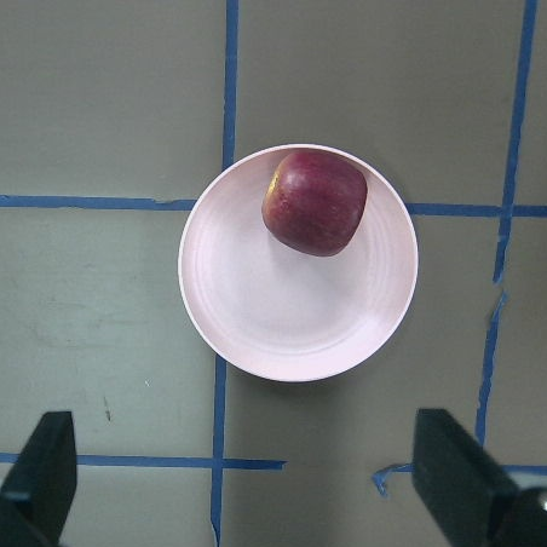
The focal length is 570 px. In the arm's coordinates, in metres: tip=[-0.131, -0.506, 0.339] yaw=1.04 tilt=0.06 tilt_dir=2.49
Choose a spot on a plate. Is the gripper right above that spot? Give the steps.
Plate: at (291, 315)
Where the gripper would land: (222, 276)
Error right in the image ≈ 0.059 m
Error up in the image ≈ -0.036 m
Image right, in the arm's axes = (cos(yaw), sin(yaw)) = (cos(1.04), sin(1.04)) = (0.506, 0.862)
Image up, in the arm's axes = (-sin(yaw), cos(yaw)) = (-0.862, 0.506)
Move = error right · image right + error up · image up = 0.059 · (0.506, 0.862) + (-0.036) · (-0.862, 0.506) = (0.061, 0.033) m
Target = tip + move = (-0.131, -0.506) + (0.061, 0.033) = (-0.070, -0.473) m
Length of the move = √(0.061² + 0.033²) = 0.069 m
Lined up (within 0.02 m)? 0.069 ≥ 0.02, so no
